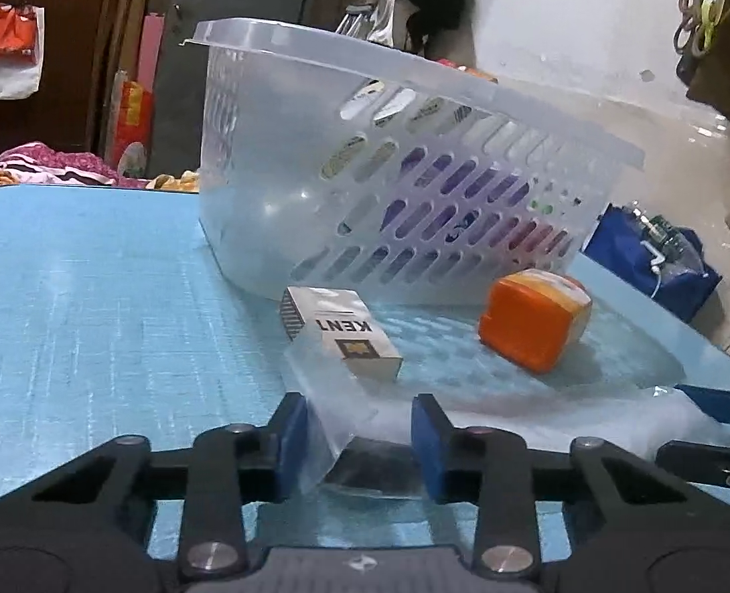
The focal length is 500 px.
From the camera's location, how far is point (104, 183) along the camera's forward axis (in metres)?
1.059

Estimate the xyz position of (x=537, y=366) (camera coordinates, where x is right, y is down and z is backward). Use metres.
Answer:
(0.090, 0.036, -0.247)

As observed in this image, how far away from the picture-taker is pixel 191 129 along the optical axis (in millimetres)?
2470

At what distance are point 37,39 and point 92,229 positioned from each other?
2.124m

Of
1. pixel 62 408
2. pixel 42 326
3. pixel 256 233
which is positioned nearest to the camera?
pixel 62 408

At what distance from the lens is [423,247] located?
261 mm

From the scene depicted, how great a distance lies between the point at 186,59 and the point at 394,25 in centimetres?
142.9

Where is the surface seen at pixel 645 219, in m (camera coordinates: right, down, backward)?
(0.527, -0.143, -0.822)

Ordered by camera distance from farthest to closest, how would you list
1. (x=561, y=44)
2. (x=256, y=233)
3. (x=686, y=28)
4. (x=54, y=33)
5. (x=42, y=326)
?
(x=54, y=33), (x=561, y=44), (x=686, y=28), (x=256, y=233), (x=42, y=326)

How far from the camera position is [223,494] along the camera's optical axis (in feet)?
0.261

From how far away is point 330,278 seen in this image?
24.8cm

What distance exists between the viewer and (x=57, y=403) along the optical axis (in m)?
0.143

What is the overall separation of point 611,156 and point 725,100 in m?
0.511

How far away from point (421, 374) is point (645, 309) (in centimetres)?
31.5

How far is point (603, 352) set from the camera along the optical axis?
0.299 meters

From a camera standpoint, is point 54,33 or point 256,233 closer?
point 256,233

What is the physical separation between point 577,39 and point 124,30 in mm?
2136

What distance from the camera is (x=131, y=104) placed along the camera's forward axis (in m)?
2.152

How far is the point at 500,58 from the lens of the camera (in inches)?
48.27

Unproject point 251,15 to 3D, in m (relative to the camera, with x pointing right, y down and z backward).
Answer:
(-0.602, -1.504, -2.319)

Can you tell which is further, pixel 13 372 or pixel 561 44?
pixel 561 44

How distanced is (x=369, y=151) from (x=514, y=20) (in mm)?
1241
